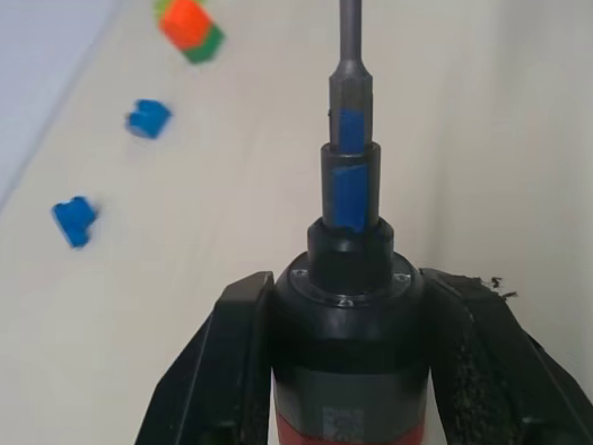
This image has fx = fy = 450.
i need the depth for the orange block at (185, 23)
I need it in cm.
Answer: About 39 cm from the camera.
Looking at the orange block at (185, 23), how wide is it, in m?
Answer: About 0.05 m.
